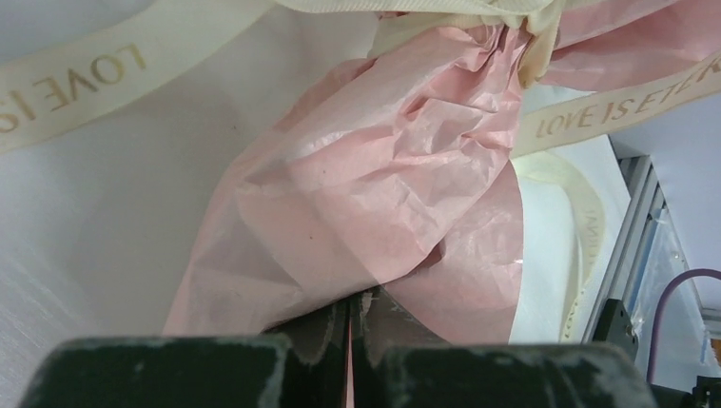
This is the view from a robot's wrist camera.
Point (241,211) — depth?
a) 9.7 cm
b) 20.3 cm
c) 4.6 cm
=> a
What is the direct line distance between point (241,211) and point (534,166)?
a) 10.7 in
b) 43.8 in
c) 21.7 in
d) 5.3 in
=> a
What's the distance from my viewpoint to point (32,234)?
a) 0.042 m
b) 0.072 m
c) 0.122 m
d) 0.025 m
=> c
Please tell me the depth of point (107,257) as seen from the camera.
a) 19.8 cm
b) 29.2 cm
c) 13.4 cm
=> c
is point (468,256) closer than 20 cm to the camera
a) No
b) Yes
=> b
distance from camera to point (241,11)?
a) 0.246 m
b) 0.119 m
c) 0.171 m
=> c
